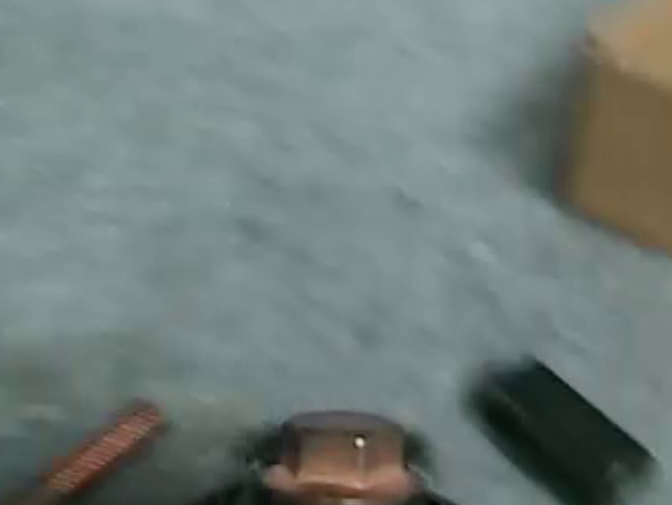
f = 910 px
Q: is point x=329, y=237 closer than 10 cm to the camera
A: no
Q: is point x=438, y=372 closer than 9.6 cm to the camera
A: no
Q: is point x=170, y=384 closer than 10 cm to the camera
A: no
